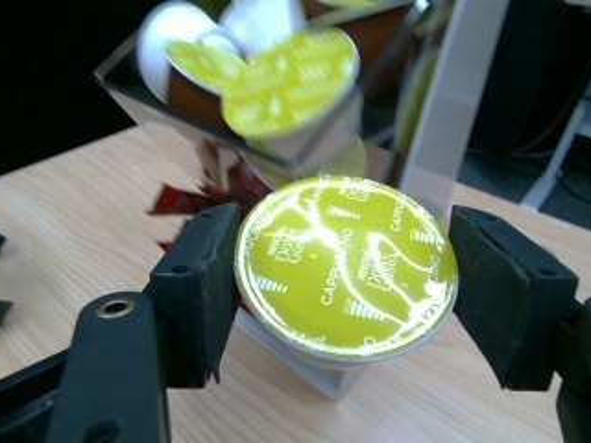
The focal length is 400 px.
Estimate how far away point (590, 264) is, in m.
0.391
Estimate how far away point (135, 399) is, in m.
0.050
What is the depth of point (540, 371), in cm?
7.6
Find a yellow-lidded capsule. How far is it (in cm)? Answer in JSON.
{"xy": [344, 263], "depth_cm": 9.3}
